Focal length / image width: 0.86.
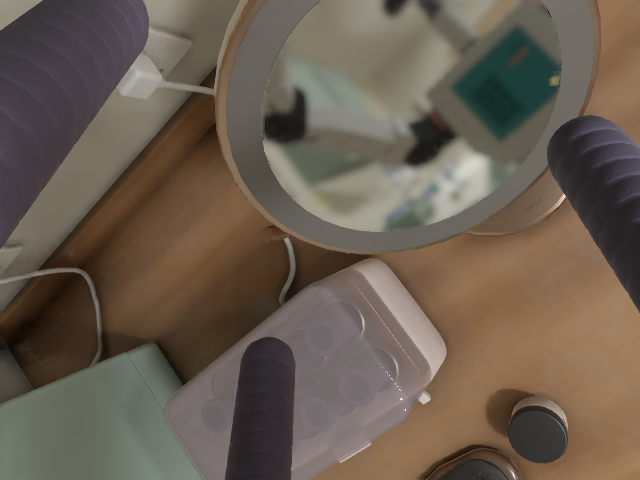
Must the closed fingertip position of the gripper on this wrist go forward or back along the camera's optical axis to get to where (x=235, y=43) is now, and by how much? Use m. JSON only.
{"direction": "forward", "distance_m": 0.093}

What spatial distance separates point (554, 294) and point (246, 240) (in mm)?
323

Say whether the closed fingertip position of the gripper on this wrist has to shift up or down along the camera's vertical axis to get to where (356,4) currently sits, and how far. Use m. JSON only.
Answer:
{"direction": "up", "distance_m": 0.085}

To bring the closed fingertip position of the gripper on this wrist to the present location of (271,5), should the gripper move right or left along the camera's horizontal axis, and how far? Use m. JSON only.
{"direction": "left", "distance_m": 0.021}

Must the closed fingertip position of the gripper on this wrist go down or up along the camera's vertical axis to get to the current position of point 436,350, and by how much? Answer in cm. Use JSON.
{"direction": "down", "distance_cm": 11.5}

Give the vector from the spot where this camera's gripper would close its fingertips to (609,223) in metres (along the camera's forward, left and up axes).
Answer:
(-0.041, -0.052, -0.010)

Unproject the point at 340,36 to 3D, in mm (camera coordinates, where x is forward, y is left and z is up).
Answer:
(238, -9, 88)

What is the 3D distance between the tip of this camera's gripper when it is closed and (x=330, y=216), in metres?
0.166

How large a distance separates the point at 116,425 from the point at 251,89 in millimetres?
454

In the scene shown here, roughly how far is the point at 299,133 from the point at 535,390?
1.235 feet

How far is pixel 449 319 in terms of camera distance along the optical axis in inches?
21.16

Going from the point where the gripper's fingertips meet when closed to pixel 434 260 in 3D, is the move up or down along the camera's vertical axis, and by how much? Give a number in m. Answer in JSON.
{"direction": "down", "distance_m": 0.033}

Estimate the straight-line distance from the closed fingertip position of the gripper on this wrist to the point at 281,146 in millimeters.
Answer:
136

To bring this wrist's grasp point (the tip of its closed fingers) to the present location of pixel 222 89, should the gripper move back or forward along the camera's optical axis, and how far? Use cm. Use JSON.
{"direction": "forward", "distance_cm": 10.7}

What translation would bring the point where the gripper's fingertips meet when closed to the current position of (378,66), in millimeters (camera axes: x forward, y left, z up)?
(110, -26, 66)

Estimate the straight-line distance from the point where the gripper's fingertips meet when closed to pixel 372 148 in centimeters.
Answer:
14.6

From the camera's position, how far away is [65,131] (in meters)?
0.071

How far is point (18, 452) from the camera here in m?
0.485

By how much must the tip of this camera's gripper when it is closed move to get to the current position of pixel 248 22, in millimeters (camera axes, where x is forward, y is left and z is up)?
(88, 31, 77)

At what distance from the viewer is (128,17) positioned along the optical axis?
97 millimetres
